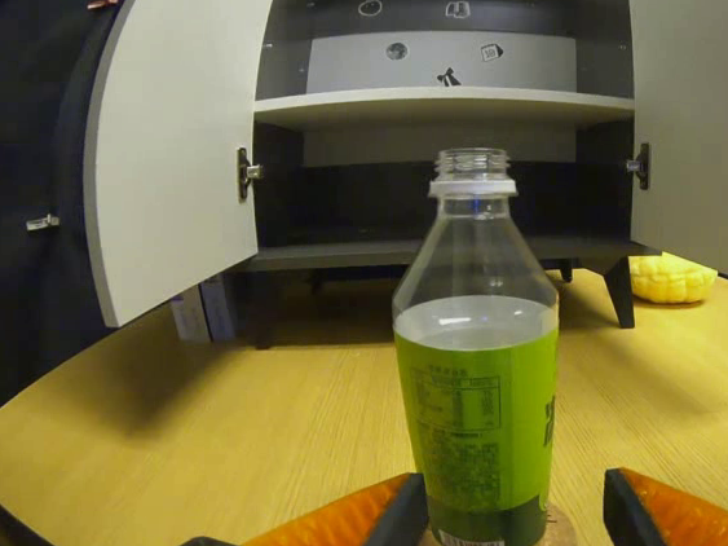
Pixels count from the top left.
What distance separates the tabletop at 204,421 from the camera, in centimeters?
37.9cm.
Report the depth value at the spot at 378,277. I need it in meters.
Close to 0.819m.
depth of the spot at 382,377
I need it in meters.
The spot at 382,377 sits about 0.441m away.
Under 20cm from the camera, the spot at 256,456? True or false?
false
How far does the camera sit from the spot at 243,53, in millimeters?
Depth: 405mm.
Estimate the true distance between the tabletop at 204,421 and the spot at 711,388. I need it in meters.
I get 0.513m.
